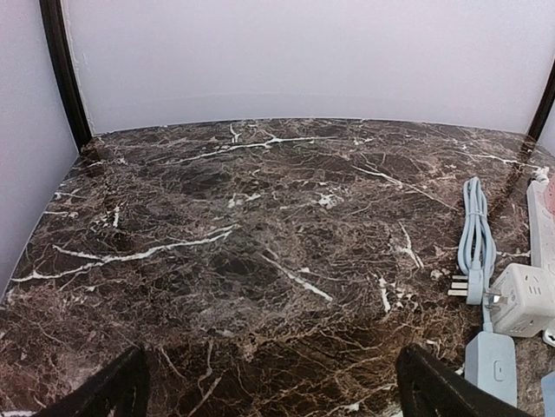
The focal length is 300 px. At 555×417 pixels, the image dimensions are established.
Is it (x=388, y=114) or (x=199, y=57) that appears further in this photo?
(x=388, y=114)

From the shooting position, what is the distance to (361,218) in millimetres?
345

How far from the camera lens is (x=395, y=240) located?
320 millimetres

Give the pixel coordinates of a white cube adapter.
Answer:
[526,300]

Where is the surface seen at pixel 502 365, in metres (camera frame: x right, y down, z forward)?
(0.195, 0.131, 0.173)

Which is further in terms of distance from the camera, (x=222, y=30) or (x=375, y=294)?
(x=222, y=30)

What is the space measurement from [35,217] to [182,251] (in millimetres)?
301

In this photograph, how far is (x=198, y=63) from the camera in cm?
48.4

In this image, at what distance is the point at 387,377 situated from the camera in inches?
8.05

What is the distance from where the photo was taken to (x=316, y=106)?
56.2 centimetres

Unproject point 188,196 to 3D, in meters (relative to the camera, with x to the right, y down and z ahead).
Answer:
(-0.104, -0.016, 0.371)

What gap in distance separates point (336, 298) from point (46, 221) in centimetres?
38.2

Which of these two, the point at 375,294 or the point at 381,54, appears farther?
the point at 381,54

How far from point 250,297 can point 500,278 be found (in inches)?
10.00

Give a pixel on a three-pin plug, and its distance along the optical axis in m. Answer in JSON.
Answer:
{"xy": [474, 286], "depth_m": 0.233}

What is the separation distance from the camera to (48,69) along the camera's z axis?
15.65 inches

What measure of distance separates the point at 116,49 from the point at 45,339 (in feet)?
1.58

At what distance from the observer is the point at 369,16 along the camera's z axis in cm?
45.0

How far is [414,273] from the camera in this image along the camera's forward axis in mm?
284
